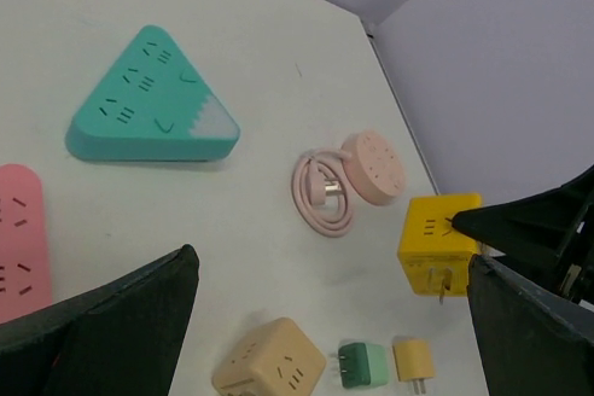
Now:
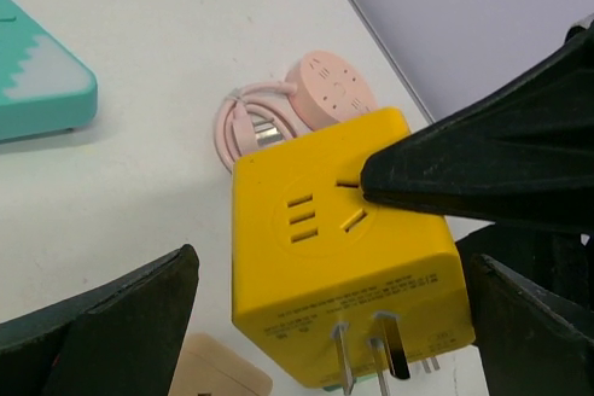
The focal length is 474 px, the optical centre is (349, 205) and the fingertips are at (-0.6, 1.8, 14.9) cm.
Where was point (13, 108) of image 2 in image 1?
[192, 142]
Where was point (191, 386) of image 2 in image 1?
[281, 351]
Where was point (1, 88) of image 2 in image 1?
[187, 128]
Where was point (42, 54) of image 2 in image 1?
[210, 109]
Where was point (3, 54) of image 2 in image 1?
[188, 105]
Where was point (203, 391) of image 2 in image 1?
[288, 355]
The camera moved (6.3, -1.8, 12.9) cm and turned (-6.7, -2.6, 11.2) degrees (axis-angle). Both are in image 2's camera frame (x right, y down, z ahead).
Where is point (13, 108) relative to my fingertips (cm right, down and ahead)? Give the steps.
Same point in image 1: (192, 142)
Lens distortion: small
Corrected for the turn = (192, 142) rotated by (6.7, 2.6, -11.2) degrees = (198, 116)
Shift in x = 198 - 13 = 185 px
Pixels from centre = 198 - 349 = -151 px
Depth = (focal length · move right - pixels from centre · move ahead) / shift = (474 · 6.3 - (-151) · 12.9) / 185 = (2986.2 - (-1947.9)) / 185 = 4934.1 / 185 = 26.7 cm
Right of the camera ≈ -19.2 cm
Down from the camera ≈ -5.6 cm
From the fingertips = (right, down, depth) - fingertips = (-19.2, -5.6, 26.7) - (-0.6, 1.8, 14.9) = (-18.6, -7.4, 11.8) cm
Between the fingers? no
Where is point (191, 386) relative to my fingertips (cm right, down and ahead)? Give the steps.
Same point in image 1: (281, 351)
Lens distortion: small
Corrected for the turn = (281, 351) rotated by (6.7, 2.6, -11.2) degrees = (328, 300)
Shift in x = 328 - 191 = 137 px
Pixels from centre = 328 - 349 = -21 px
Depth = (focal length · move right - pixels from centre · move ahead) / shift = (474 · 6.3 - (-21) · 12.9) / 137 = (2986.2 - (-270.9)) / 137 = 3257.1 / 137 = 23.8 cm
Right of the camera = (x - centre x) · depth / focal length = (191 - 349) · 23.8 / 474 = -7.9 cm
Down from the camera = (y - centre y) · depth / focal length = (386 - 205) · 23.8 / 474 = 9.1 cm
From the fingertips = (right, down, depth) - fingertips = (-7.9, 9.1, 23.8) - (-0.6, 1.8, 14.9) = (-7.3, 7.3, 8.9) cm
Between the fingers? no
